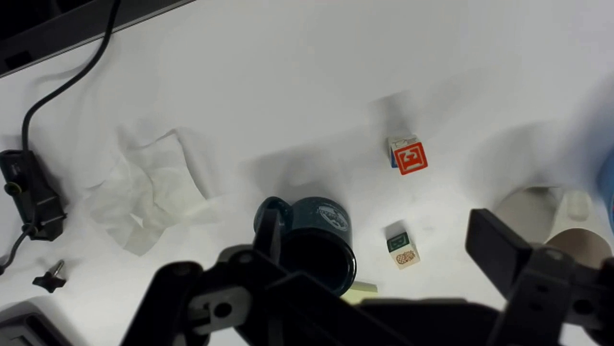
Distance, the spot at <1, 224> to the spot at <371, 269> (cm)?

56.4

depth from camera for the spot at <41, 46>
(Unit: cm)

76.8

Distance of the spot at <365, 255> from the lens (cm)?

49.6

